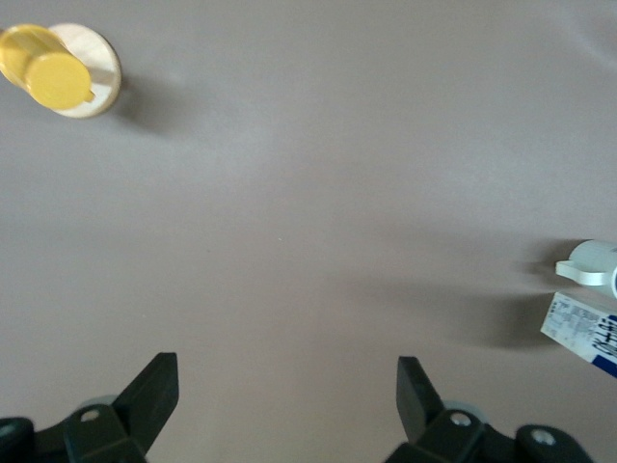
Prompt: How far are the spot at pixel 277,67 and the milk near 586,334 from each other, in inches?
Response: Roughly 22.9 in.

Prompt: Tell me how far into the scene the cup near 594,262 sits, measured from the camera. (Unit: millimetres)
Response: Roughly 531 mm.

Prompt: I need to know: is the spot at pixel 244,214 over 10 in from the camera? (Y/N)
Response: Y.

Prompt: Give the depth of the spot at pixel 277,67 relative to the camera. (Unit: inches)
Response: Roughly 21.6 in.

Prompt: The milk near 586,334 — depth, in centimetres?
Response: Roughly 51.4 cm.

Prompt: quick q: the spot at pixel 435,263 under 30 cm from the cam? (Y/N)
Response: N.

